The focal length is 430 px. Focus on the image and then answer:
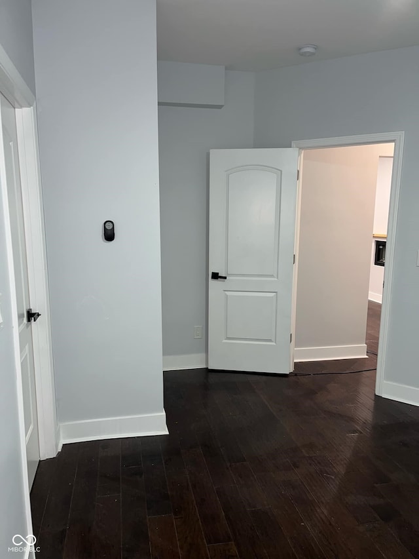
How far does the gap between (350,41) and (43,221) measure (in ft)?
8.10

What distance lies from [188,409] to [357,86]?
2.82 m

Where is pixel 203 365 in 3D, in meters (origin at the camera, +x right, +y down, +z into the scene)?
(-0.05, 0.82, 4.09)

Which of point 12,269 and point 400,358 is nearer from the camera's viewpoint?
point 12,269

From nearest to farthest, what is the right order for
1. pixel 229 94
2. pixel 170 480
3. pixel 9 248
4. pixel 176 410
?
pixel 9 248, pixel 170 480, pixel 176 410, pixel 229 94

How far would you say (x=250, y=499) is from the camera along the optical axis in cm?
224

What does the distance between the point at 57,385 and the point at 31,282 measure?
71cm

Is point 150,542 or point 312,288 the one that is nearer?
point 150,542

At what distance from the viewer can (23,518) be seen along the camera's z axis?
5.84 feet

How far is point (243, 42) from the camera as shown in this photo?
10.3 feet

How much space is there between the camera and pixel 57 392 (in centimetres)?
272

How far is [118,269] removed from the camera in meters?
2.69

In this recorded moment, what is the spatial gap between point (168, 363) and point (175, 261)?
0.96 metres

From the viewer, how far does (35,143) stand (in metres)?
2.38

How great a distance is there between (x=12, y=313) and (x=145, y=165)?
1.31 metres

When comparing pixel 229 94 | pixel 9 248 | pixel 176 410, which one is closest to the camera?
pixel 9 248

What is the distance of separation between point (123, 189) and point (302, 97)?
1.91 meters

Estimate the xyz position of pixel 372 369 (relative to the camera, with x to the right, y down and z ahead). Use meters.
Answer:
(1.54, 0.86, 4.05)

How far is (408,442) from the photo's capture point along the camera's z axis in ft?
9.24

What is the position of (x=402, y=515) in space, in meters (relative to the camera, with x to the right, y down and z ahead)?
(0.97, 1.18, 2.14)

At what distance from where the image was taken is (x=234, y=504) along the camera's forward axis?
2197 millimetres

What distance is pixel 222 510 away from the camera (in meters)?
2.16

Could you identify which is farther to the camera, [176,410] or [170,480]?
[176,410]
